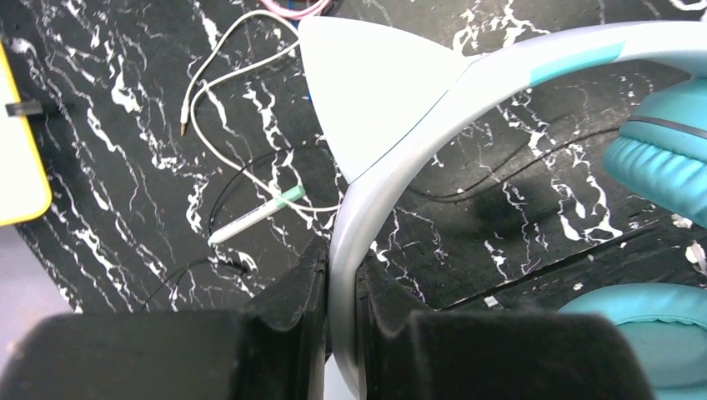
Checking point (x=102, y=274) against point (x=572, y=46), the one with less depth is point (x=572, y=46).
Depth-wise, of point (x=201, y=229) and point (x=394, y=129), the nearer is point (x=394, y=129).
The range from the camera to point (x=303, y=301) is 83 mm.
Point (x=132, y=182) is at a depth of 405 mm.
